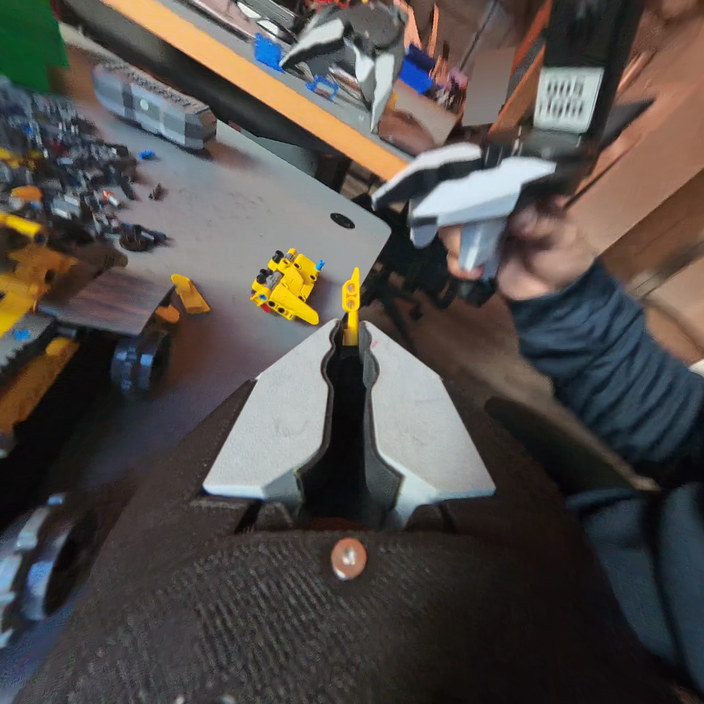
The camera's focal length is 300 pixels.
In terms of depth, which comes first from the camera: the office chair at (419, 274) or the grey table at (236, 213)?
grey table
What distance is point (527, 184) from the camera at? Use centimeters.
16.2
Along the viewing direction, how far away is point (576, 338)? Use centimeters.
25.8
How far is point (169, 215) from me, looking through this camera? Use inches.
9.9
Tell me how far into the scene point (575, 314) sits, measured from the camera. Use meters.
0.248
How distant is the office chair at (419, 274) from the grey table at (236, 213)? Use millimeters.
763
